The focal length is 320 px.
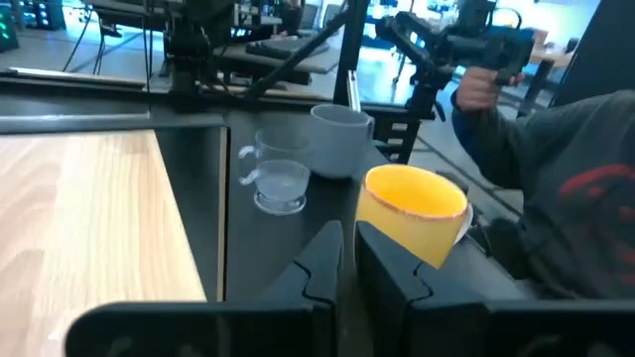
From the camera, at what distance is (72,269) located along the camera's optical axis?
219mm

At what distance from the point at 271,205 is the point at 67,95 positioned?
1.726 feet

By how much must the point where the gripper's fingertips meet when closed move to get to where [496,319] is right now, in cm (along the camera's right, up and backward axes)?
(1.0, 0.4, 7.4)

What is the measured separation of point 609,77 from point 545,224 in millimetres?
1364

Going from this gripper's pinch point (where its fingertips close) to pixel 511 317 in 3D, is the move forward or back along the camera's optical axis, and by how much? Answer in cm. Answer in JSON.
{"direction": "back", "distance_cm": 7.4}

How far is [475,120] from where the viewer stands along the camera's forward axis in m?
0.77

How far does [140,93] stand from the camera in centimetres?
66.7

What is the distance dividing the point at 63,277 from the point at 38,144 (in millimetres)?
227

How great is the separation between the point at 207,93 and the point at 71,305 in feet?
1.97

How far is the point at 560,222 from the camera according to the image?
68.5 centimetres

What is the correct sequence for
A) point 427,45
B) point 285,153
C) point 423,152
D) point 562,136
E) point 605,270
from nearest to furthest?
point 285,153, point 605,270, point 562,136, point 427,45, point 423,152

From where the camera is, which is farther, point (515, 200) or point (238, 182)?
point (515, 200)

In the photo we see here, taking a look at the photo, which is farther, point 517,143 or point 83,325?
point 517,143

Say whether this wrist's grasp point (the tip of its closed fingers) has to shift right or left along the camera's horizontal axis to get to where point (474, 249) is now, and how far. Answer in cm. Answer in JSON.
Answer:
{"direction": "right", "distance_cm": 17.5}

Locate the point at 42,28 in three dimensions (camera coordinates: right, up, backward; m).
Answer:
(-3.863, 2.134, -4.423)

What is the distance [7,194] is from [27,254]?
9.1 cm

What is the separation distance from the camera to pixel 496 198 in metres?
2.61

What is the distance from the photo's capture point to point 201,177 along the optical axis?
16.98 inches

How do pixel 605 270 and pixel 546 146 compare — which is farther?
pixel 546 146

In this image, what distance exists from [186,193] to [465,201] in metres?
0.31

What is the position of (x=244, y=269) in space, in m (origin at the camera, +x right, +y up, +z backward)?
(-0.071, -0.082, -0.302)

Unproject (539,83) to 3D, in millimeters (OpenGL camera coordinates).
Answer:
(2412, 1078, -3497)

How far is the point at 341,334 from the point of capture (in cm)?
25.8

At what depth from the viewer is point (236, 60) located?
971 millimetres

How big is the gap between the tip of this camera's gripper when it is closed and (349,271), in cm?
22.4

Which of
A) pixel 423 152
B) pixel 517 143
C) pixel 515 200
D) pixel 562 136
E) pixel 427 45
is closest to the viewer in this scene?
pixel 562 136

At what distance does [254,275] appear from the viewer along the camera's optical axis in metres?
0.30
